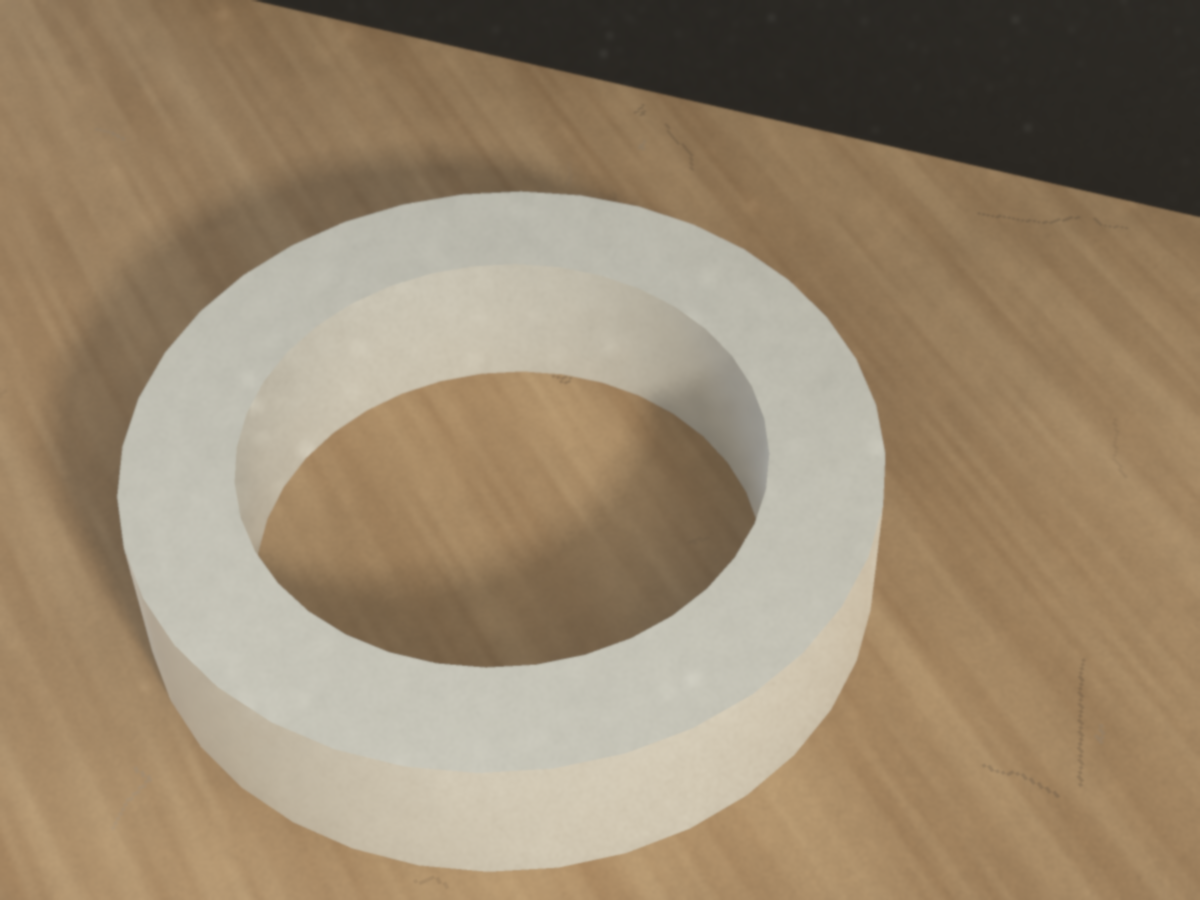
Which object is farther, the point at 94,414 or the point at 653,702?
the point at 94,414

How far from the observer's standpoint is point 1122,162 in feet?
1.27

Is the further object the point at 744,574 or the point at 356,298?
the point at 356,298

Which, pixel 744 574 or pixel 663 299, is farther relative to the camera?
pixel 663 299

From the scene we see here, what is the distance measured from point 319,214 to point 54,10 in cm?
7.9

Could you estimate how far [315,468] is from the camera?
0.36 meters

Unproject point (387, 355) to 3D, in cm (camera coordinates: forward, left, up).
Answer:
(35.8, 3.3, 1.5)

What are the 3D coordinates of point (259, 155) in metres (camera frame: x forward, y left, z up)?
(0.405, 0.060, 0.052)

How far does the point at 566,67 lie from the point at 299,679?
158mm

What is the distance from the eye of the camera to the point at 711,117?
1.344ft

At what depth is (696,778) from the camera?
304 millimetres

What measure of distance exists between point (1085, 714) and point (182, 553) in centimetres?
12.8

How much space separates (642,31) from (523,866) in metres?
0.16

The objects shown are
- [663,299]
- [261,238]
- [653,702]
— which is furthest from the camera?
[261,238]

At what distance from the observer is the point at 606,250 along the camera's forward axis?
13.89 inches

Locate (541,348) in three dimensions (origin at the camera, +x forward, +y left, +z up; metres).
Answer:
(0.365, 0.009, 0.016)

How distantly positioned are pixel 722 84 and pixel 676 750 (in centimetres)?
15.2

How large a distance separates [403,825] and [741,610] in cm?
5.3

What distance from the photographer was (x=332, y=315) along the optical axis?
0.34m

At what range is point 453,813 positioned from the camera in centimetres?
29.8

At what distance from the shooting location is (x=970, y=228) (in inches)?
15.34

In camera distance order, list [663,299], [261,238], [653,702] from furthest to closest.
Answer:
[261,238], [663,299], [653,702]

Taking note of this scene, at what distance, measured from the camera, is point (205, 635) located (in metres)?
0.30
